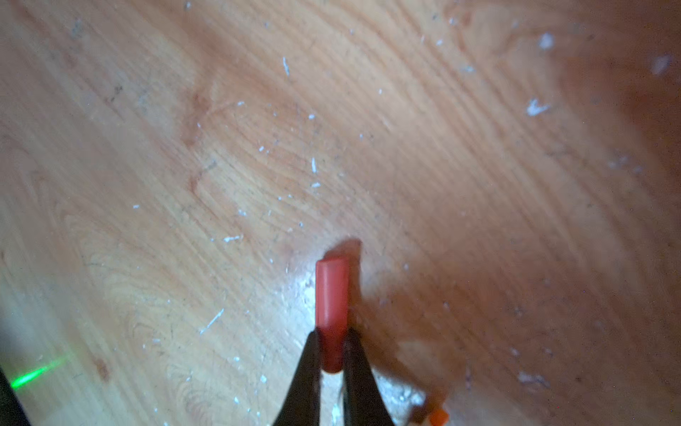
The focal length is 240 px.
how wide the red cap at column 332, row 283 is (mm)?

12 mm

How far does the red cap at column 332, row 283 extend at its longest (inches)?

1.6 in

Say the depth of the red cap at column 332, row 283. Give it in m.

0.089 m

